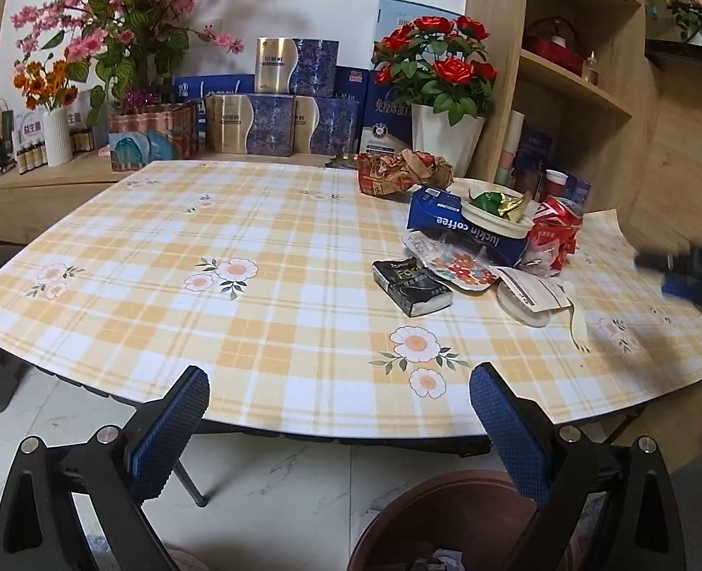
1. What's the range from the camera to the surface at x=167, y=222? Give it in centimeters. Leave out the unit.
35.1
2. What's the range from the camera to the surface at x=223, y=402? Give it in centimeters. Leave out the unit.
17.5
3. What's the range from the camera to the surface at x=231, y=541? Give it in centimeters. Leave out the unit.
43.5
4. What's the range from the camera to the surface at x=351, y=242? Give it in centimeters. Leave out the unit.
36.6
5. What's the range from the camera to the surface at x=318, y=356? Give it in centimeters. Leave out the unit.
22.0
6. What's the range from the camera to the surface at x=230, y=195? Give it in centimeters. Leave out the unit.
44.4
